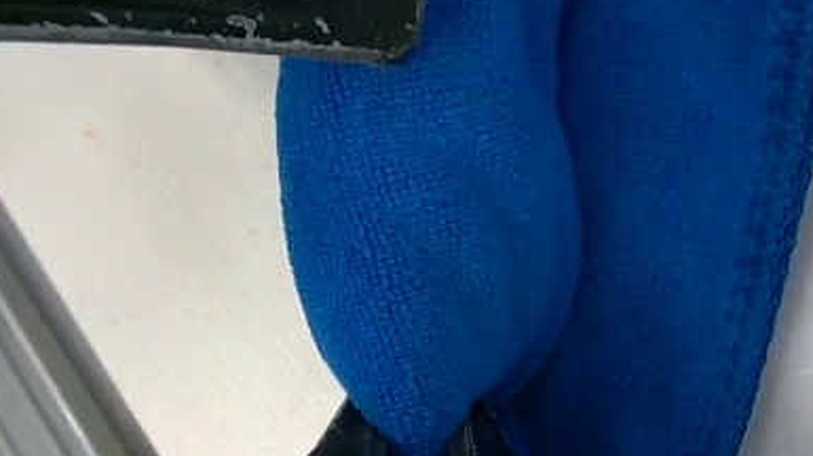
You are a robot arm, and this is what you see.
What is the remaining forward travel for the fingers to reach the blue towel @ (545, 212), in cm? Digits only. 0.7
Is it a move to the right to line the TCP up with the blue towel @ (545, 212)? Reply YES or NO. YES
